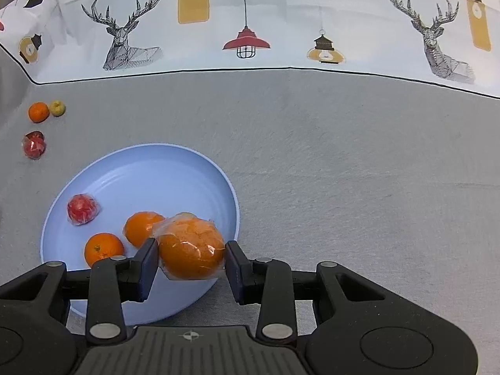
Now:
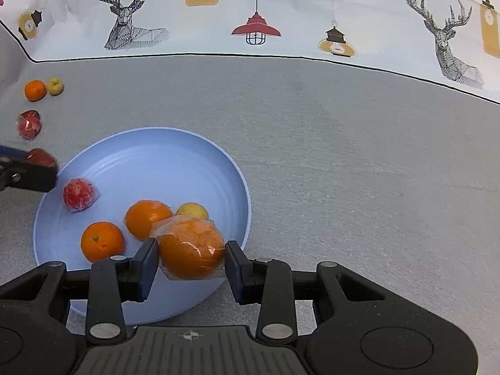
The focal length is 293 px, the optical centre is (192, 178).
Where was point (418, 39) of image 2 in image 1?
[407, 40]
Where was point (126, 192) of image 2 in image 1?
[126, 206]
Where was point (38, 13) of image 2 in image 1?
[38, 36]
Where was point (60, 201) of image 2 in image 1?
[65, 216]
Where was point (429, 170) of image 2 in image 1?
[418, 170]
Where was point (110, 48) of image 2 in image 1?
[108, 69]
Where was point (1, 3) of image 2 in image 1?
[2, 28]
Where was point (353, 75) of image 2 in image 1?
[341, 81]
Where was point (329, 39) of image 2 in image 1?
[318, 47]
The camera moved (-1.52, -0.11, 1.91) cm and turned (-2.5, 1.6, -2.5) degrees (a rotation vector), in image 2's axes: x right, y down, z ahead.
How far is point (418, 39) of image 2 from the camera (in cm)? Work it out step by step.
Match in image 1: (407, 40)
Lens distortion: too large to triangulate
Depth ≈ 36.3 cm
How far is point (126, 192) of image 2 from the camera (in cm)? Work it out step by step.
Match in image 1: (126, 206)
Lens distortion: small
Without the rotation = (126, 206) rotated by (2.5, -1.6, 2.5) degrees = (117, 190)
Disparity in x = 117 - 126 = -9 px, too small to triangulate
Depth ≈ 28.5 cm
